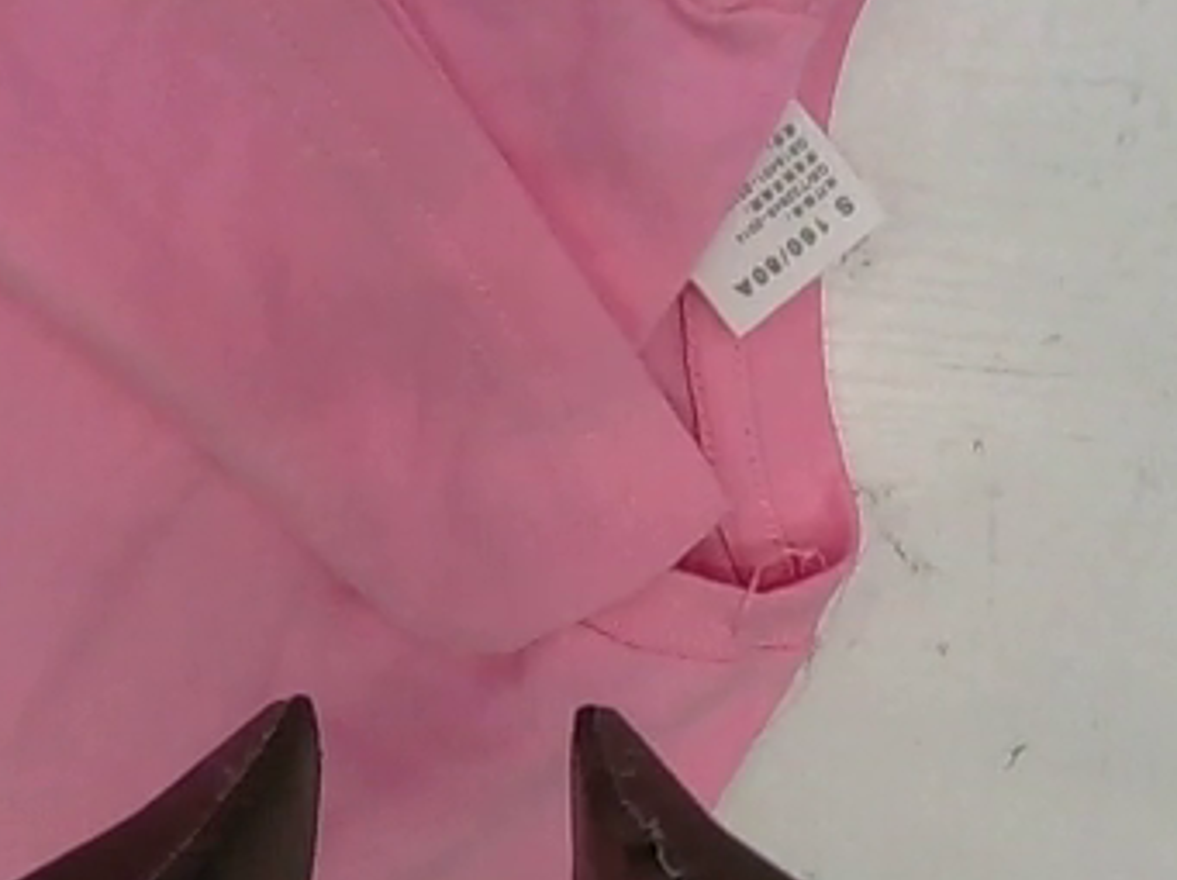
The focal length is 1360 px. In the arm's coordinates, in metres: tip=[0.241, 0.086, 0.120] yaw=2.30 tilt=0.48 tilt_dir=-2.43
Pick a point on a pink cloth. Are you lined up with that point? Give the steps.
Pink cloth: at (50, 229)
Going straight down, the gripper lands at: (459, 457)
Gap right in the image ≈ -0.068 m
Gap up in the image ≈ 0.039 m
Image right, in the arm's axes = (cos(yaw), sin(yaw)) = (cos(2.30), sin(2.30)) = (-0.666, 0.746)
Image up, in the arm's axes = (-sin(yaw), cos(yaw)) = (-0.746, -0.666)
Move = gap right · image right + gap up · image up = -0.068 · (-0.666, 0.746) + 0.039 · (-0.746, -0.666) = (0.016, -0.077) m
Target = tip + move = (0.241, 0.086) + (0.016, -0.077) = (0.257, 0.009) m
Length of the move = √(0.016² + (-0.077)²) = 0.079 m
Lined up (within 0.02 m)? 0.079 ≥ 0.02, so no
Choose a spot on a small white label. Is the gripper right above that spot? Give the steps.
Small white label: at (809, 205)
Going straight down, the gripper lands at: (459, 457)
Gap right in the image ≈ 0.057 m
Gap up in the image ≈ 0.044 m
Image right, in the arm's axes = (cos(yaw), sin(yaw)) = (cos(2.30), sin(2.30)) = (-0.666, 0.746)
Image up, in the arm's axes = (-sin(yaw), cos(yaw)) = (-0.746, -0.666)
Move = gap right · image right + gap up · image up = 0.057 · (-0.666, 0.746) + 0.044 · (-0.746, -0.666) = (-0.071, 0.013) m
Target = tip + move = (0.241, 0.086) + (-0.071, 0.013) = (0.170, 0.099) m
Length of the move = √((-0.071)² + 0.013²) = 0.072 m
Lined up (within 0.02 m)? 0.072 ≥ 0.02, so no
